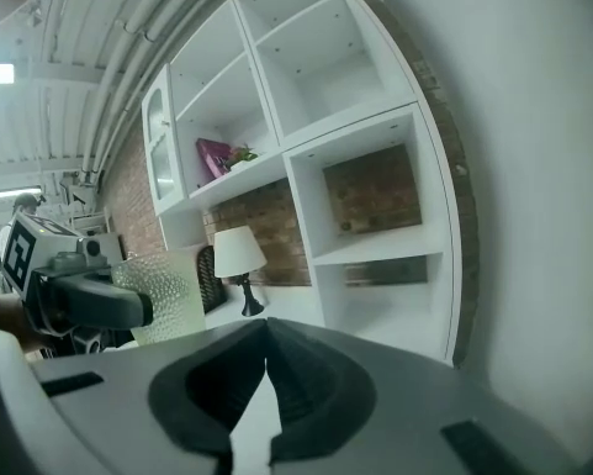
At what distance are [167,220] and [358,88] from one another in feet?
3.06

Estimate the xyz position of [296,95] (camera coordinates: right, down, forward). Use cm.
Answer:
(1.3, -43.8, 49.3)

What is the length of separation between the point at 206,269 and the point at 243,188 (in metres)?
0.45

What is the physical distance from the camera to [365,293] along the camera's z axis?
0.60 m

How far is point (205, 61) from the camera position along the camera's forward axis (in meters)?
0.56

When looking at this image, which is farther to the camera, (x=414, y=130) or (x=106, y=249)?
(x=106, y=249)

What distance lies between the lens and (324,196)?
54.8cm

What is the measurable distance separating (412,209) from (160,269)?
66.6cm

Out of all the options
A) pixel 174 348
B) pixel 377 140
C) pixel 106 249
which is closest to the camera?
pixel 174 348

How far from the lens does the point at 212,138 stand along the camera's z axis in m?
0.69

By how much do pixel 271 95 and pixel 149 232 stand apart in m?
1.74

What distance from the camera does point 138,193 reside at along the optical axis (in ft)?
4.75

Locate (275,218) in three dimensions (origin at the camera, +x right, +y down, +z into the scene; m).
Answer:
(-0.090, -0.080, 0.798)

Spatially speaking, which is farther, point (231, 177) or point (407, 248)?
point (231, 177)

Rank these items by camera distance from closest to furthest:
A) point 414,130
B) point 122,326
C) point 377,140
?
point 122,326, point 414,130, point 377,140

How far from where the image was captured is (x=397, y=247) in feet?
1.13

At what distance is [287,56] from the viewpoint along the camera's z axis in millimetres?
409

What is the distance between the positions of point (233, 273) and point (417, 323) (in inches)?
23.43

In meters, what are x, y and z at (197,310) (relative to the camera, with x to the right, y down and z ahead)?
(-0.083, 0.064, 0.141)

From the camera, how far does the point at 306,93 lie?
0.54 meters

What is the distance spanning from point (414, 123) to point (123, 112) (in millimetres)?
2239

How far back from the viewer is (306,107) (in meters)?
0.54

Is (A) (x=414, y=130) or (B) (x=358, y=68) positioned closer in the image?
(A) (x=414, y=130)
